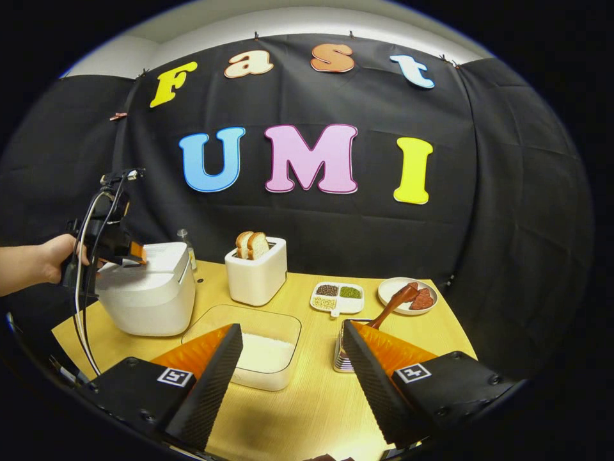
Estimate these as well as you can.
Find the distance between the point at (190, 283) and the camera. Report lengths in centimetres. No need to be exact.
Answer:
48 cm
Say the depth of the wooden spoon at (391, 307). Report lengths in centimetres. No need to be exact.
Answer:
32 cm
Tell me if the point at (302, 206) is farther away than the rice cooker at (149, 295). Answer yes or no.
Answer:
Yes
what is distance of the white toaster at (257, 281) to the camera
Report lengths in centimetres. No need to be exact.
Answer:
51 cm
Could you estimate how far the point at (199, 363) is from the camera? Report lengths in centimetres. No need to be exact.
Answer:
8 cm
